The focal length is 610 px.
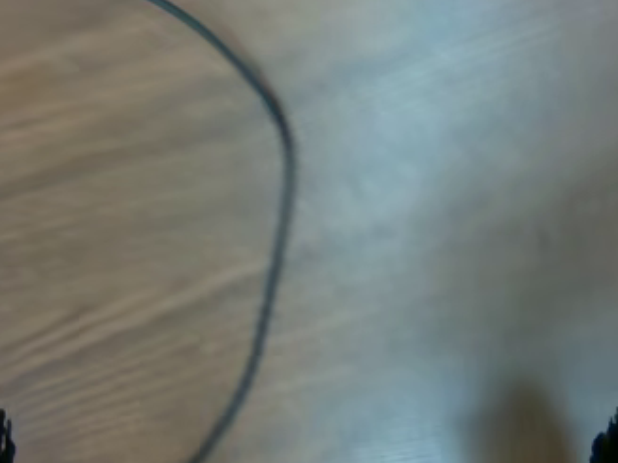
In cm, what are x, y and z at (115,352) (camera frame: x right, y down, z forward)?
(-12.4, 7.8, 39.5)

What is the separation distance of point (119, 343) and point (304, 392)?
12.4 centimetres

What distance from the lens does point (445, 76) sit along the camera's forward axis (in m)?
0.312

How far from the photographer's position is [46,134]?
382mm

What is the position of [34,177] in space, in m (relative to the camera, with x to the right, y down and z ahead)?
(-0.175, -0.034, 0.389)

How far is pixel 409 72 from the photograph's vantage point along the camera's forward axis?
0.316m

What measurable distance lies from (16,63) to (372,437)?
31.5 cm

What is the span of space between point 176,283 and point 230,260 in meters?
0.040

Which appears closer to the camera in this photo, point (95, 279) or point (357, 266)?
point (357, 266)

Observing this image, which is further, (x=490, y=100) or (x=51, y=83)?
(x=51, y=83)

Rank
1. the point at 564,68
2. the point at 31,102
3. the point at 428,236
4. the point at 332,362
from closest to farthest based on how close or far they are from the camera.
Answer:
the point at 564,68
the point at 428,236
the point at 332,362
the point at 31,102

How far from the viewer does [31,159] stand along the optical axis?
38.8cm

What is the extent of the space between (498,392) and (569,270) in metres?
0.077

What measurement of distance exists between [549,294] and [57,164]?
0.300 meters

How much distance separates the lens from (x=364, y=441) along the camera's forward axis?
360 millimetres

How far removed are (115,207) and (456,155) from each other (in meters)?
0.207

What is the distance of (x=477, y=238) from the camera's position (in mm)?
322

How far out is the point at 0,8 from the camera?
0.375 metres

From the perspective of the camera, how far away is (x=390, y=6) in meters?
0.313

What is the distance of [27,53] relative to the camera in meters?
0.376

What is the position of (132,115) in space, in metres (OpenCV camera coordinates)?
(-0.105, -0.069, 0.363)

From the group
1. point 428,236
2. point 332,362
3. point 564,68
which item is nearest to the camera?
point 564,68

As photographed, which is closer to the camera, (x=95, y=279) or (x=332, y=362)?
(x=332, y=362)
